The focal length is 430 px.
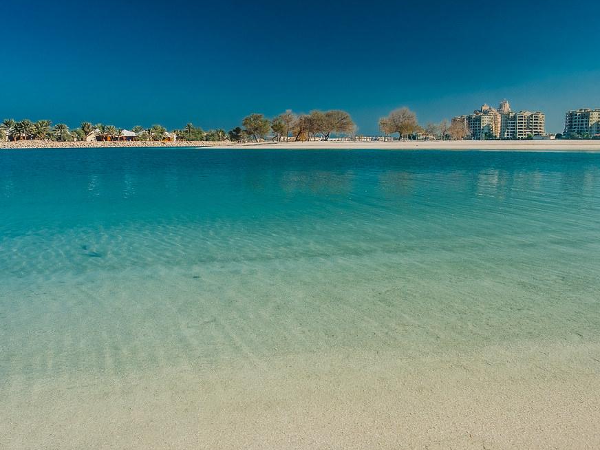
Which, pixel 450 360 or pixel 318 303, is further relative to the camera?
pixel 318 303

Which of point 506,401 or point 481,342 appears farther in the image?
point 481,342

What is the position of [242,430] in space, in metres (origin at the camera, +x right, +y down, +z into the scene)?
(-0.39, 1.40, 2.94)

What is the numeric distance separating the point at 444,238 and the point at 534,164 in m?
30.4

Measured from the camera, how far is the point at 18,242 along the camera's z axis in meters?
9.30

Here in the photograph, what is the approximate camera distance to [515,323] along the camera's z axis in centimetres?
446

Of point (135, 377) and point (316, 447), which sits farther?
point (135, 377)

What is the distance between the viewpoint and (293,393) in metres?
3.34

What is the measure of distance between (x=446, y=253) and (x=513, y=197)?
8967mm

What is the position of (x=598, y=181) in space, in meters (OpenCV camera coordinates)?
(14.17, -2.04, 19.80)

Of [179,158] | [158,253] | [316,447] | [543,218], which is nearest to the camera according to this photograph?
[316,447]

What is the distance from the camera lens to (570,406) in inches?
119

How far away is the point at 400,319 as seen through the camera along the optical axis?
4668 millimetres

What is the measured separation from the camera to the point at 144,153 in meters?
73.7

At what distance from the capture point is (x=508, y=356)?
3764 mm

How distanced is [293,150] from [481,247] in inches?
2712

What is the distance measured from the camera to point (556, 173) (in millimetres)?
25120

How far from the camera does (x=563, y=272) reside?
615 cm

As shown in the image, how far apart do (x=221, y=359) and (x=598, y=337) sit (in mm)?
3644

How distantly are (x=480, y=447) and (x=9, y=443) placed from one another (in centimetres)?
309

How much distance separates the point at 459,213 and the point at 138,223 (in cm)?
855

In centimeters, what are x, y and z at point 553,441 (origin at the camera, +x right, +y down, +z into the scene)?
(163, 139, 267)

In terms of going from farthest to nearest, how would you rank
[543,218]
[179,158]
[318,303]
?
[179,158], [543,218], [318,303]
